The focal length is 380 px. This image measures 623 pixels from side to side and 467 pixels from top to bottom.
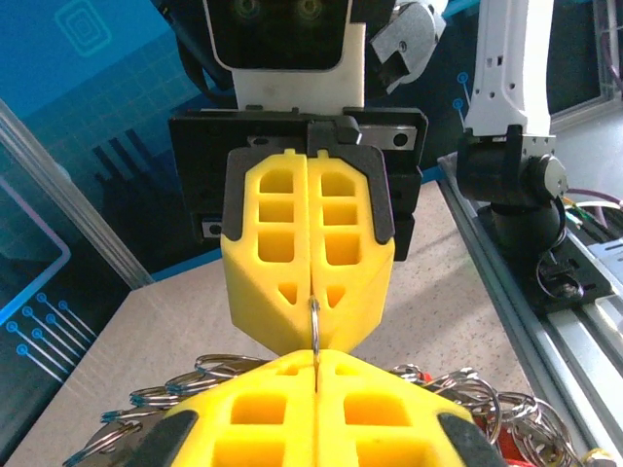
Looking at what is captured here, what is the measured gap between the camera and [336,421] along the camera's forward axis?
0.06 metres

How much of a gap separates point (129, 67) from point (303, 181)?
0.69 m

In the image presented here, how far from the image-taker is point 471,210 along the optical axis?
1.778ft

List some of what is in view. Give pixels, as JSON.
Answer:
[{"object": "keyring", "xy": [313, 326]}]

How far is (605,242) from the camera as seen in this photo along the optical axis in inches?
15.56

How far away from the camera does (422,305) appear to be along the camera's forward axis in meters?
0.44

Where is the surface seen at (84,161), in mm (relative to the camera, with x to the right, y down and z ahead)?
(-467, -148, 772)

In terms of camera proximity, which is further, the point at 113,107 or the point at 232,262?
the point at 113,107

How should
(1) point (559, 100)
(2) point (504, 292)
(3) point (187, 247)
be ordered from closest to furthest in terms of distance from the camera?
(2) point (504, 292) < (1) point (559, 100) < (3) point (187, 247)

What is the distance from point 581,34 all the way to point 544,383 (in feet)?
1.85

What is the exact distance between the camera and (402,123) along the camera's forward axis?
0.509ft

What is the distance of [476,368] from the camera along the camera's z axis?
0.34 m

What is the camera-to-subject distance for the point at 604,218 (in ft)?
1.38

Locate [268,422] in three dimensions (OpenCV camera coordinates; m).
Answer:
(-0.008, 0.036, 0.072)

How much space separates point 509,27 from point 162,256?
0.80m

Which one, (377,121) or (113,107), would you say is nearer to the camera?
(377,121)

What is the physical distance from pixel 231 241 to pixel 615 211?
482 millimetres

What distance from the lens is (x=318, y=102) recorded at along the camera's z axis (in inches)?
5.99
